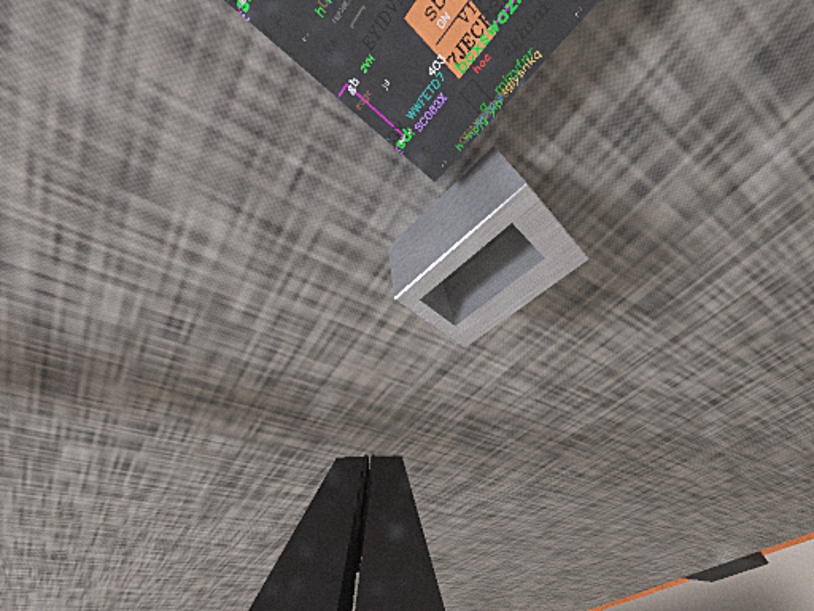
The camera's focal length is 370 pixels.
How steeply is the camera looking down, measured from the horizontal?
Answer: About 50 deg.
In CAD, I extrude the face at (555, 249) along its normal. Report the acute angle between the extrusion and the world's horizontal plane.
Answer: About 90 deg.
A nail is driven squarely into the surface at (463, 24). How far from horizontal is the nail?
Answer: About 90 deg.
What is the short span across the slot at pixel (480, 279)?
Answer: About 1 inch.
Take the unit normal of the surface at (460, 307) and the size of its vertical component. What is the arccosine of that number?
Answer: About 90 deg.
